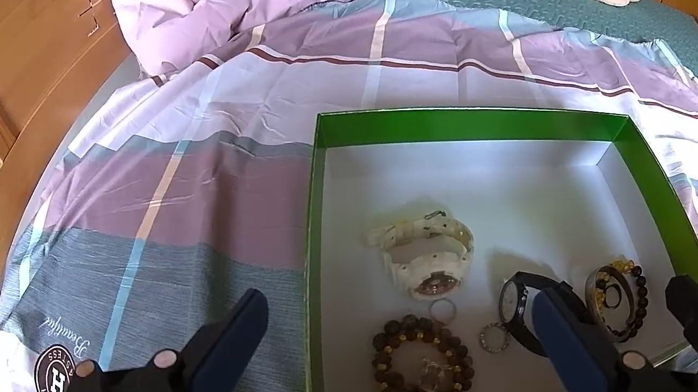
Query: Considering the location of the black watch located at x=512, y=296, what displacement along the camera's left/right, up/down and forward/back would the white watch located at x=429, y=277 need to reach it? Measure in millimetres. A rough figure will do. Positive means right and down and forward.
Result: (57, 17, 6)
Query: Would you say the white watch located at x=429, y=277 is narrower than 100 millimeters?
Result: Yes
